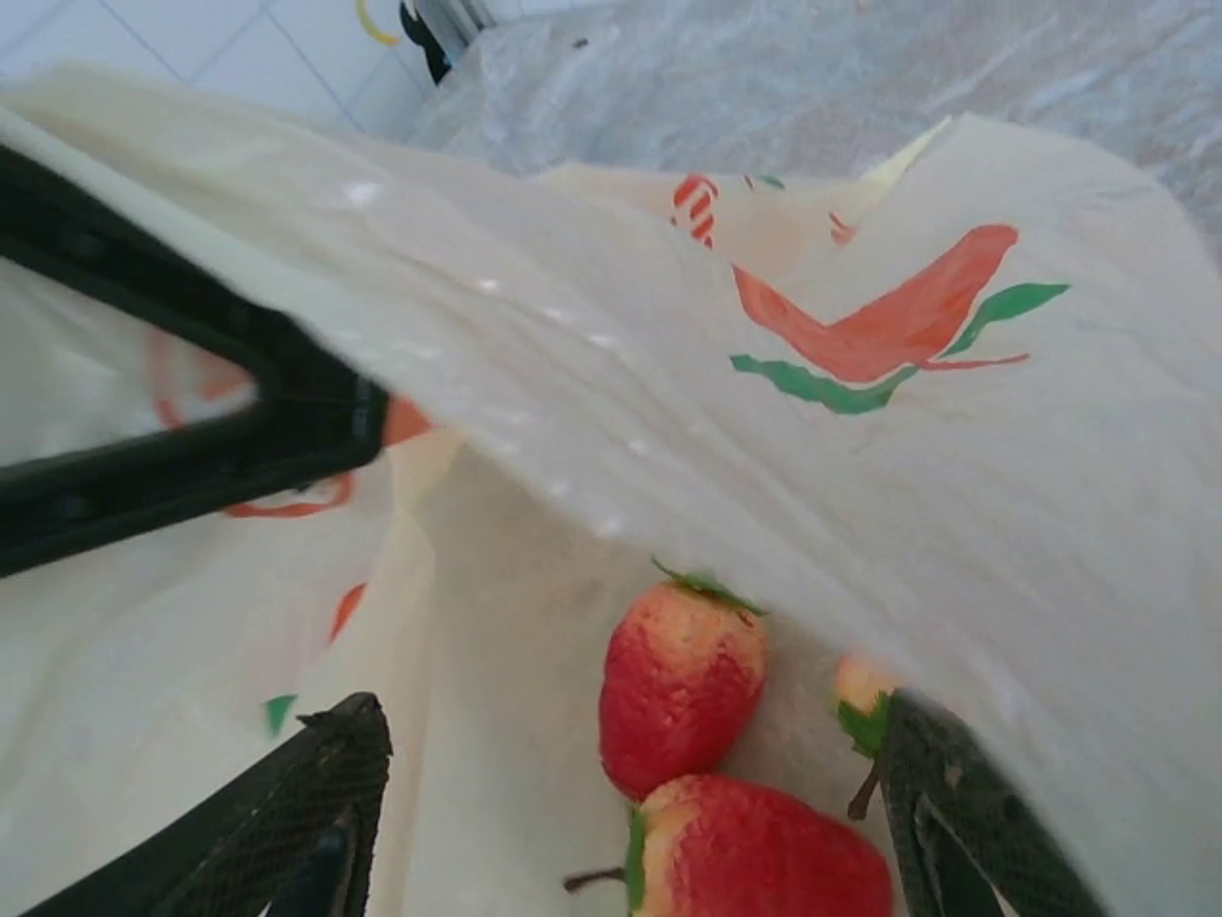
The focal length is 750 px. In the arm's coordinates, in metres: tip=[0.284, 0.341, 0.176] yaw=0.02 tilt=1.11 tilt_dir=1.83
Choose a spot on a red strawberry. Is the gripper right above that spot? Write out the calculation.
Red strawberry: at (690, 648)
Spot straight below the gripper: (879, 867)
Offset right in the image ~ -0.040 m
Offset up in the image ~ 0.059 m
Image right, in the arm's axes = (cos(yaw), sin(yaw)) = (cos(0.02), sin(0.02)) = (1.000, 0.020)
Image up, in the arm's axes = (-sin(yaw), cos(yaw)) = (-0.020, 1.000)
Move = offset right * image right + offset up * image up = -0.040 * (1.000, 0.020) + 0.059 * (-0.020, 1.000) = (-0.041, 0.058) m
New position = tip + move = (0.284, 0.341) + (-0.041, 0.058) = (0.243, 0.399) m
Length of the move = sqrt((-0.041)**2 + 0.058**2) = 0.071 m
Lined up (within 0.02 m)? 0.071 >= 0.02, so no
